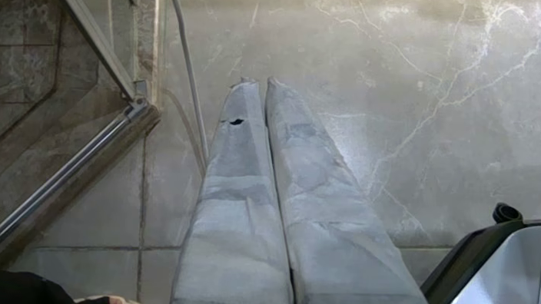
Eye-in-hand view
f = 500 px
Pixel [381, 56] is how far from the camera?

Approx. 0.620 metres

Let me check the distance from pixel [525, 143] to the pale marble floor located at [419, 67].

Approx. 0.149 metres

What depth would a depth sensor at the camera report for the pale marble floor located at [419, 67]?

Approx. 0.623 metres

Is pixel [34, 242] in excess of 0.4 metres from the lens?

Yes

